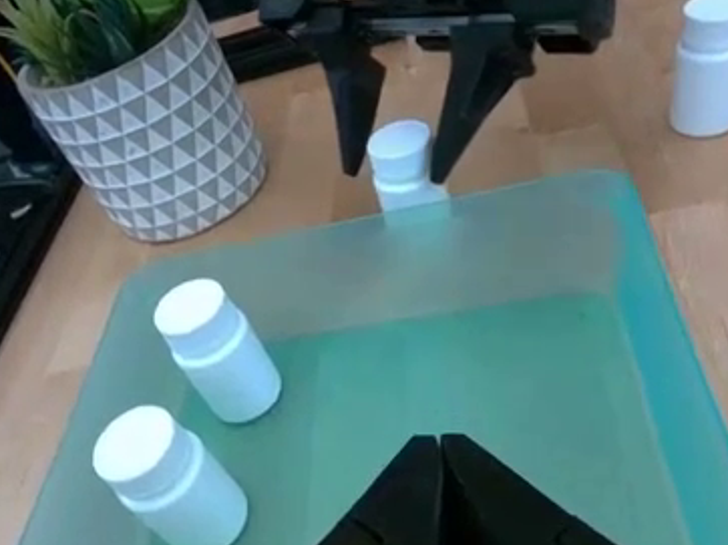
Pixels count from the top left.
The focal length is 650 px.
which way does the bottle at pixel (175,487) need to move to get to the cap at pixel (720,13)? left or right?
right
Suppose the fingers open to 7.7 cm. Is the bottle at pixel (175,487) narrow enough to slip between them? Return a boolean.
true
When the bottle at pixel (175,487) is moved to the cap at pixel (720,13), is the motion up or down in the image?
up
